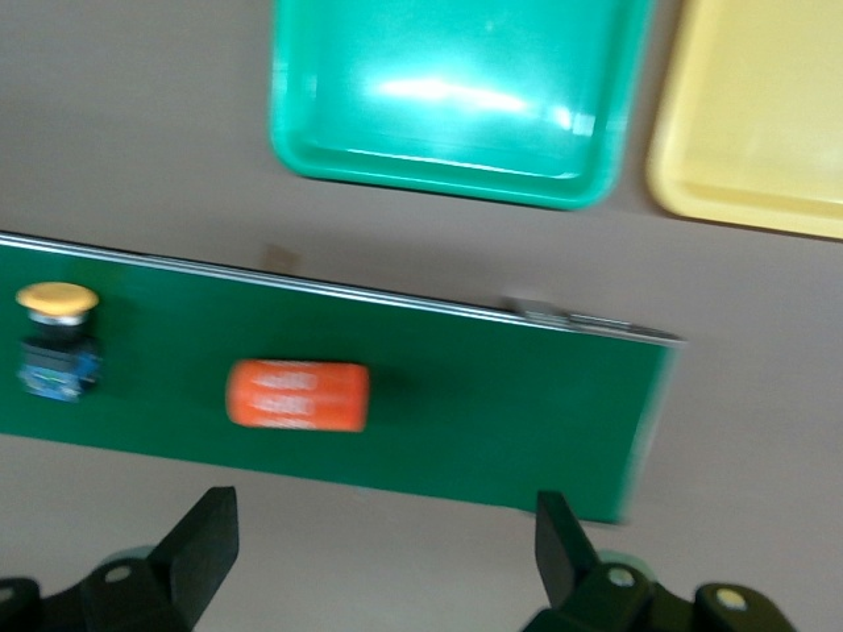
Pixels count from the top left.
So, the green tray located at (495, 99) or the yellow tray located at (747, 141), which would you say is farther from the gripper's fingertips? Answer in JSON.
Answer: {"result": "yellow tray"}
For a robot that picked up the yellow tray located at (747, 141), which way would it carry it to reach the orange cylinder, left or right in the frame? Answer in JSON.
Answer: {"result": "left"}
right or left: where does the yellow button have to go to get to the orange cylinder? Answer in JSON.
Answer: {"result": "right"}
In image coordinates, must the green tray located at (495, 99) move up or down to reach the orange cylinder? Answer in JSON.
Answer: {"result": "down"}
